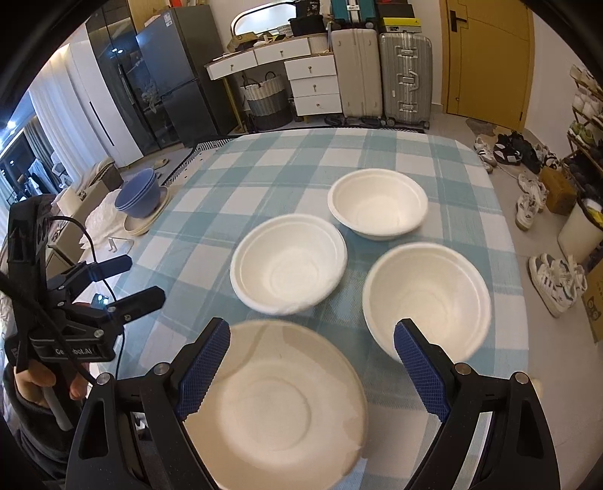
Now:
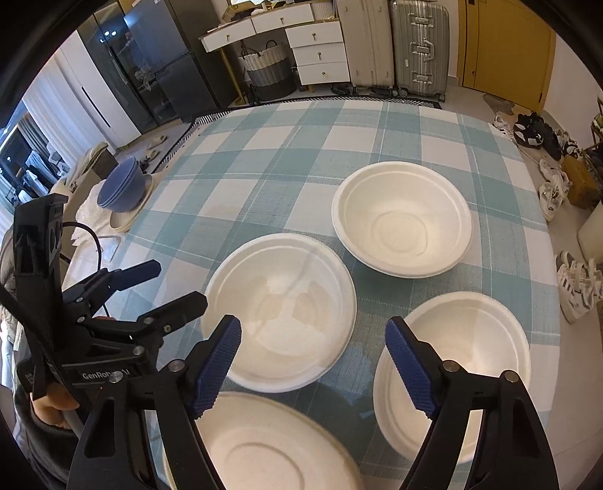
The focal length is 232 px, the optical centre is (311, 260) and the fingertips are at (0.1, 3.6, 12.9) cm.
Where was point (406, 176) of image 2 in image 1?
[383, 178]
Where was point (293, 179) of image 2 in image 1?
[296, 186]
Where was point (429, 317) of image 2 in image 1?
[401, 265]
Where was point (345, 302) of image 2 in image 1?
[339, 251]
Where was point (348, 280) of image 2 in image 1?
[340, 240]
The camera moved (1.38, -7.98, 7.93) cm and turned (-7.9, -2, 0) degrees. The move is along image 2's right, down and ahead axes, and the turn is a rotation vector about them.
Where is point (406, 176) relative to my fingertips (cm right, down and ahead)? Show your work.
In image 1: (383, 178)
Lens distortion: noticeable, but triangulation still works here
Without the rotation = (383, 178) rotated by (7.9, 2, 0) degrees = (397, 139)
Shift in y = 139 - 176 = -37 px
Pixels from centre = 139 - 260 = -121 px
Depth = (focal length * move down - pixels from centre * move ahead) / shift = (232 * (-7.98) - (-121) * 7.93) / (-37) = (-1851.36 - (-959.53)) / (-37) = -891.83 / (-37) = 24.1 cm
Right of the camera: about 11.0 cm
Down from the camera: about -9.8 cm
Offset = (right, down, depth) - fingertips = (11.0, -9.8, 24.1) - (0.1, 3.6, 12.9) = (10.9, -13.4, 11.2) cm
Between the fingers? no
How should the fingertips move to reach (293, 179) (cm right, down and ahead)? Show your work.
In image 1: (296, 186)
Lens distortion: small
Without the rotation = (296, 186) rotated by (7.9, 2, 0) degrees = (304, 149)
Shift in y = 149 - 179 = -30 px
Pixels from centre = 149 - 260 = -111 px
Depth = (focal length * move down - pixels from centre * move ahead) / shift = (232 * (-7.98) - (-111) * 7.93) / (-30) = (-1851.36 - (-880.23)) / (-30) = -971.13 / (-30) = 32.4 cm
Right of the camera: about -2.8 cm
Down from the camera: about -11.7 cm
Offset = (right, down, depth) - fingertips = (-2.8, -11.7, 32.4) - (0.1, 3.6, 12.9) = (-2.9, -15.3, 19.5) cm
Between the fingers? no
